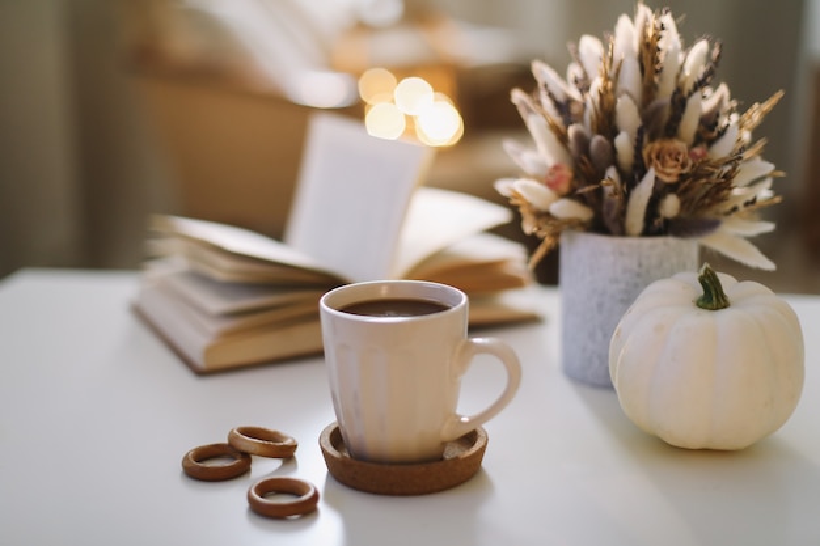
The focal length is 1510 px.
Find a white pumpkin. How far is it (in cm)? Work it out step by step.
Location: (708, 360)
Endpoints: (609, 352), (803, 368)
Size in pixels = √((803 - 609)² + (368 - 352)²) = 195 px
True size ≈ 11.8 cm
Distance from the camera = focal length × true size / size in pixels = 1510 × 11.8 / 195 = 91.4 cm
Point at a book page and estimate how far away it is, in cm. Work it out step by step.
Location: (353, 197)
Endpoints: (342, 275), (363, 125)
Size in pixels = √((363 - 342)² + (275 - 125)²) = 151 px
True size ≈ 12.1 cm
Distance from the camera = focal length × true size / size in pixels = 1510 × 12.1 / 151 = 121.0 cm
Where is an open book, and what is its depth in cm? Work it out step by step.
Location: (324, 254)
Endpoints: (135, 301), (508, 211)
Size in pixels = √((508 - 135)² + (301 - 211)²) = 384 px
True size ≈ 29.9 cm
Distance from the camera = focal length × true size / size in pixels = 1510 × 29.9 / 384 = 117.6 cm
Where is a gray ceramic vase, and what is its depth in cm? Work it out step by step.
Location: (608, 291)
Endpoints: (562, 365), (646, 237)
Size in pixels = √((646 - 562)² + (365 - 237)²) = 153 px
True size ≈ 10.5 cm
Distance from the camera = focal length × true size / size in pixels = 1510 × 10.5 / 153 = 103.6 cm
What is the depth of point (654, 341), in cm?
92.1
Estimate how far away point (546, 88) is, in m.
1.032
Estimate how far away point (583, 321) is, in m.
1.051
